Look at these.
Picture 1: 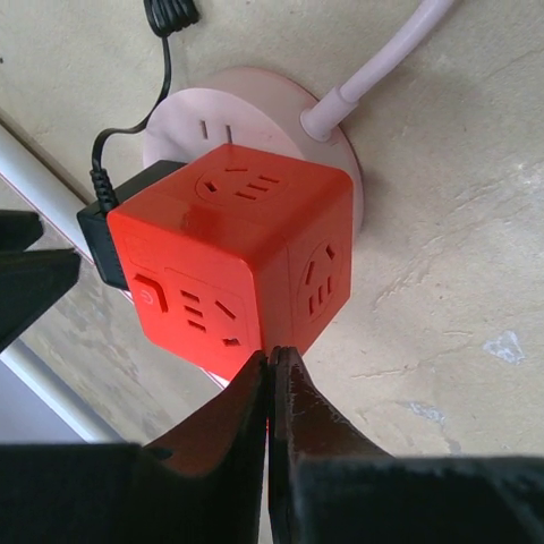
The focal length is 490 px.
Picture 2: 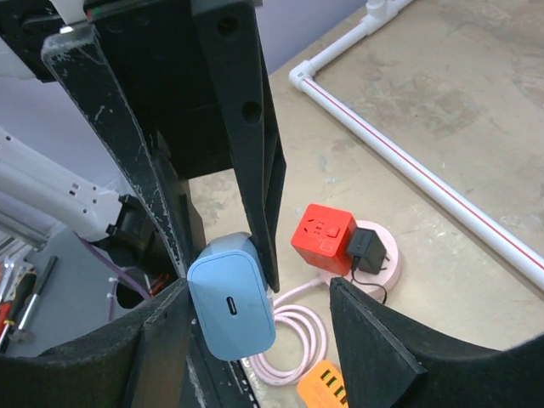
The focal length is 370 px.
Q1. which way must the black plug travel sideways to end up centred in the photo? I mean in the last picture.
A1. left

